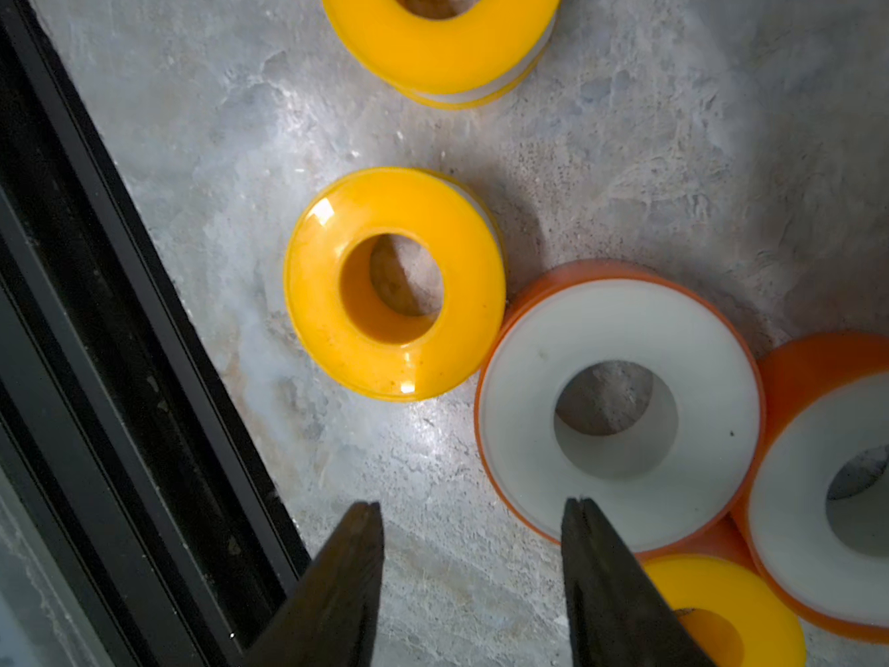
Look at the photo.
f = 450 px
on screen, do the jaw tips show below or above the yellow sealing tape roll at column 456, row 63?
below

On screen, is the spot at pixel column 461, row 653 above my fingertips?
no

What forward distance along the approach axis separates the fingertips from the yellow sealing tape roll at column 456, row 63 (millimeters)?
50 millimeters

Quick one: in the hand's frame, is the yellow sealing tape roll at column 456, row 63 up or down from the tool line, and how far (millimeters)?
81 millimeters up

